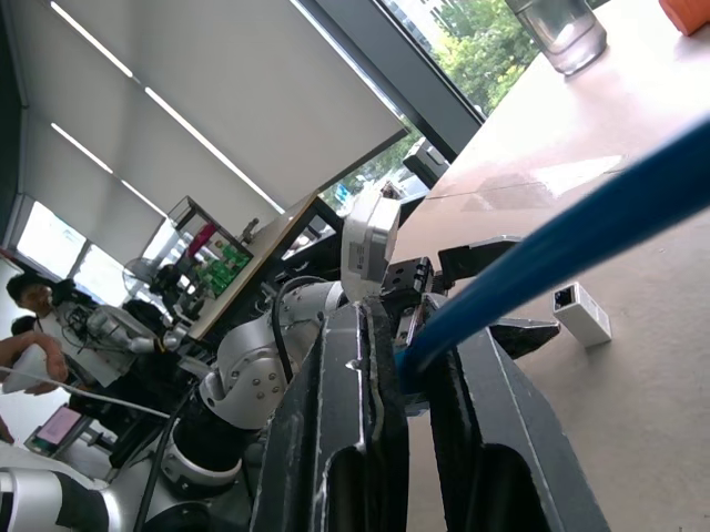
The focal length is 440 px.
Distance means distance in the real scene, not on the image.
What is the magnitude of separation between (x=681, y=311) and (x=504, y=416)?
21.8 cm

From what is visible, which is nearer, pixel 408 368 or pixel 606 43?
pixel 408 368

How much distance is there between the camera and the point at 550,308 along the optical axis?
0.969 ft

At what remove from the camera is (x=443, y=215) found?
554 mm

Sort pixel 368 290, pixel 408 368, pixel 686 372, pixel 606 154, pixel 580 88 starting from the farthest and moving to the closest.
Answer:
pixel 580 88
pixel 606 154
pixel 368 290
pixel 686 372
pixel 408 368

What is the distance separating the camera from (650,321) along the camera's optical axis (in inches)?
9.11

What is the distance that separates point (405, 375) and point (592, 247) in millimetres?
40

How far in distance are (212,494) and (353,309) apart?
0.317 metres

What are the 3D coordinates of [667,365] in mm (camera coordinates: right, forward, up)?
(154, 210, -48)

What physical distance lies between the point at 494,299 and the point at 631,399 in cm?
20.1

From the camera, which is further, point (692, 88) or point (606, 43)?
point (606, 43)

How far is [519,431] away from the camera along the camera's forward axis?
6.0 cm

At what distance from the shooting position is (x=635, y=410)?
0.207 meters

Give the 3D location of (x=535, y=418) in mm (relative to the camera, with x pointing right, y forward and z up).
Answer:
(27, 63, -22)

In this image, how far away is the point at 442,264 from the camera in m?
0.292

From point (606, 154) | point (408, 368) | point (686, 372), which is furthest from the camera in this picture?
point (606, 154)

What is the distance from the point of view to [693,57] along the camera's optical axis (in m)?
0.365

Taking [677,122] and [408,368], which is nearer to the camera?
[408,368]

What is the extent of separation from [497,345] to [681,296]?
0.213 m

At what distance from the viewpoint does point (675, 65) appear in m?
0.374

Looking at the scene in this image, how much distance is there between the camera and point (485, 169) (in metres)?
0.554

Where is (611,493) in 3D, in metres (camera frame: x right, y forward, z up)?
(0.115, 0.191, -0.100)

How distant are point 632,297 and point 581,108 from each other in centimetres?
29.6
